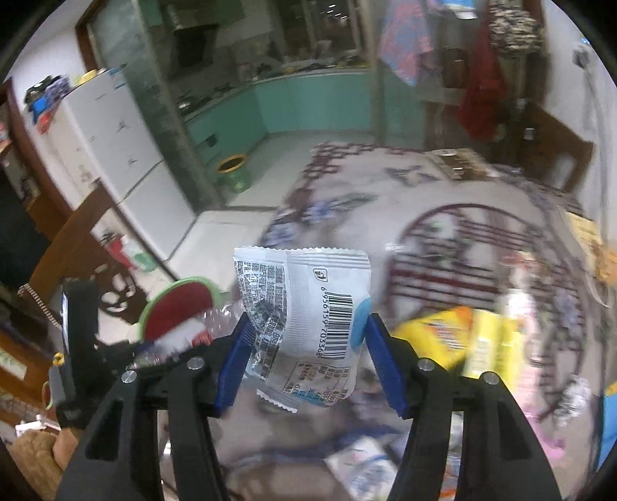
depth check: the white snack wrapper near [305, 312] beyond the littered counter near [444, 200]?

Nope.

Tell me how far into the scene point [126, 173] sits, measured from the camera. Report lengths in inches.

43.0 inches, roughly.

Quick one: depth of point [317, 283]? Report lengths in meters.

Looks like 0.111 meters.

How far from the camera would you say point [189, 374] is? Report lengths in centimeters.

The depth is 6.9 centimeters.

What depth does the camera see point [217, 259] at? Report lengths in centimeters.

I'd estimate 148.8 centimeters.

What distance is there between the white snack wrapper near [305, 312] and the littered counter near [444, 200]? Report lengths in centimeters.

Roughly 44.4 centimeters.

